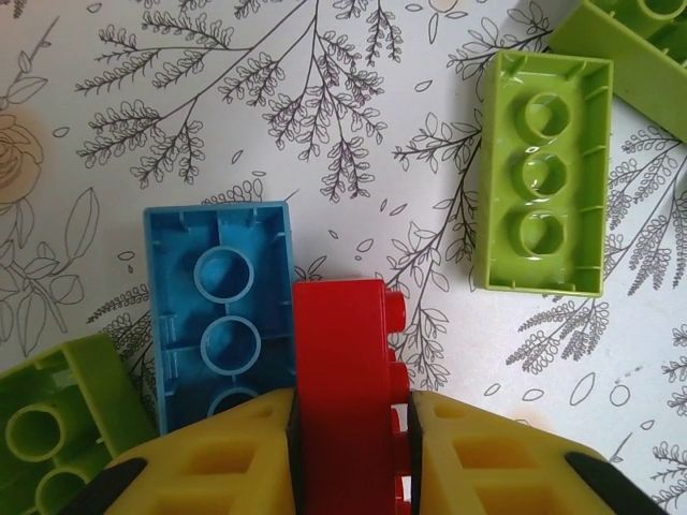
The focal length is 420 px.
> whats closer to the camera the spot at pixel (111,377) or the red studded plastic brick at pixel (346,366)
the red studded plastic brick at pixel (346,366)
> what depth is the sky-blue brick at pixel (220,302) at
around 0.101 metres
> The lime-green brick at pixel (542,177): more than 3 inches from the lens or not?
yes
